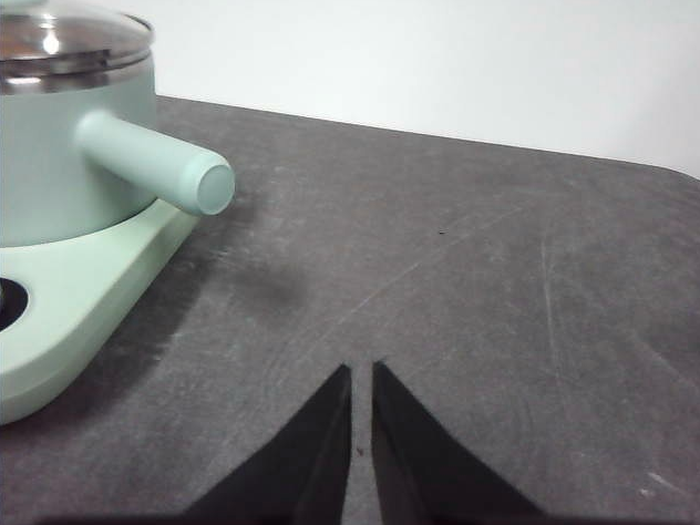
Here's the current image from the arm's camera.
In the real scene, point x=341, y=50 and point x=59, y=195 are separated by 48.7 centimetres, point to point.
The camera's distance to point x=690, y=191 is greater than its distance to point x=59, y=195 by 37.2 centimetres.
Measured point to point, point x=485, y=372 and point x=183, y=384 are 17.9 centimetres apart.
